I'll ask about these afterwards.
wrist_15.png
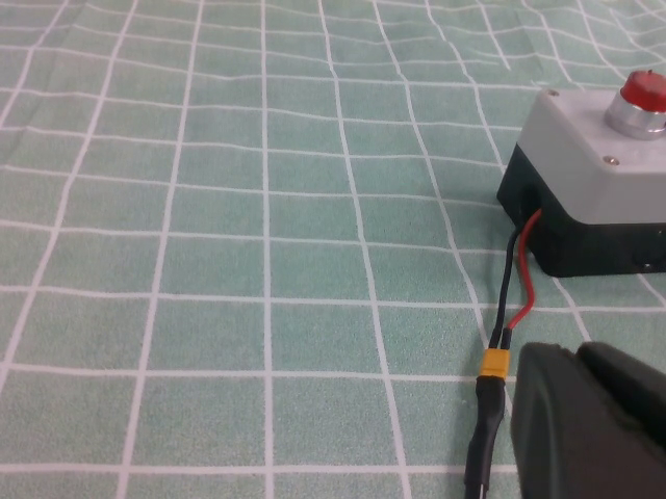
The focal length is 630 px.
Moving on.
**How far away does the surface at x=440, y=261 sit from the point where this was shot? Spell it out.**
twelve inches

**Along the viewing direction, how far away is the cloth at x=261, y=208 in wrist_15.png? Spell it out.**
thirteen inches

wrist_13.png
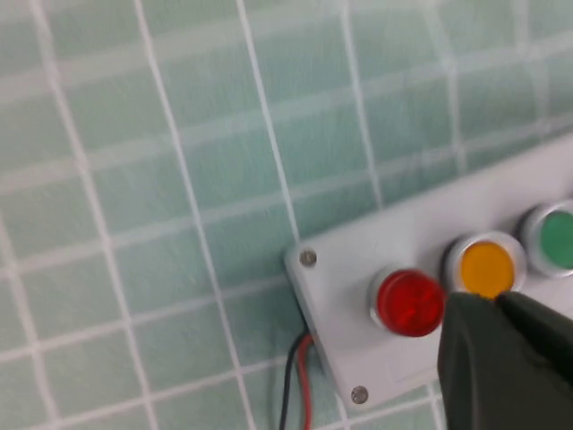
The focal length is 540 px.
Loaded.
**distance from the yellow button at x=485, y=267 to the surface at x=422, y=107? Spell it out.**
four inches

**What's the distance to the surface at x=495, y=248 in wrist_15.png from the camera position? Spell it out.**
thirteen inches

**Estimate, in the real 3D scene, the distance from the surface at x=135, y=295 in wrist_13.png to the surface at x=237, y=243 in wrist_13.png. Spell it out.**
two inches

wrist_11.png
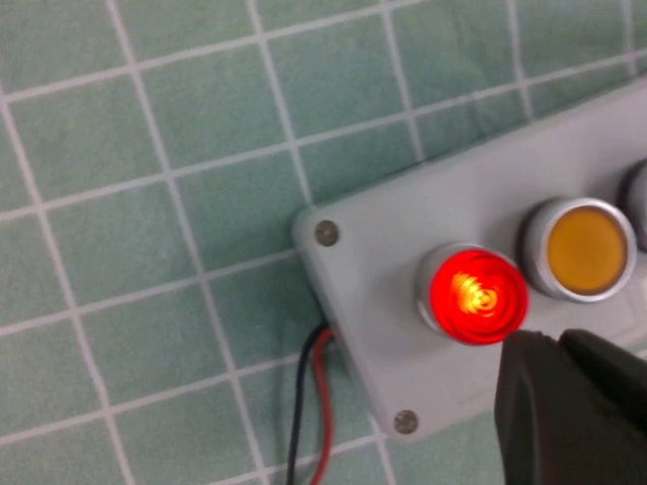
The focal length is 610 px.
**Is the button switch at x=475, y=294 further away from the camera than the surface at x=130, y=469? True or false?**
false

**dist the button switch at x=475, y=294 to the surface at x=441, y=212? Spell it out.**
one inch

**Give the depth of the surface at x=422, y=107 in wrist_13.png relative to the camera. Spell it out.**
eleven inches

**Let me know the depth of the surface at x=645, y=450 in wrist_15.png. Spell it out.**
three inches

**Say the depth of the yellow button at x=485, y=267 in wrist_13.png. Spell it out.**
eight inches

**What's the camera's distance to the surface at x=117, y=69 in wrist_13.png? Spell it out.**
eleven inches

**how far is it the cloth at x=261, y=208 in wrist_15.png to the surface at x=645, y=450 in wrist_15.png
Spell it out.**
ten inches

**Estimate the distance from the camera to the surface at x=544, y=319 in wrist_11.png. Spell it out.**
seven inches

